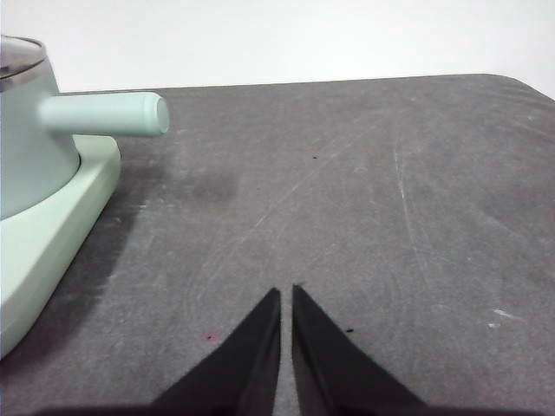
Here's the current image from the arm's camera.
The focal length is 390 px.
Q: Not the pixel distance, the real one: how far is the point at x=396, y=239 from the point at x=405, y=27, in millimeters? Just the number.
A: 460
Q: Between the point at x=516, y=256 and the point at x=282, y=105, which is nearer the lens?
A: point at x=516, y=256
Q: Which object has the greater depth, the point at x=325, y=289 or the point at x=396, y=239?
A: point at x=396, y=239
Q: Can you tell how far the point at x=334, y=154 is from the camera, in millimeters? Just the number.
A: 453
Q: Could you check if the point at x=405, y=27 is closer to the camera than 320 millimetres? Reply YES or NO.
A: NO
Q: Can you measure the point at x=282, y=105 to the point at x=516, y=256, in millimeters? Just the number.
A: 394
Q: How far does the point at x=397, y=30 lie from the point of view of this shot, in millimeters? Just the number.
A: 641
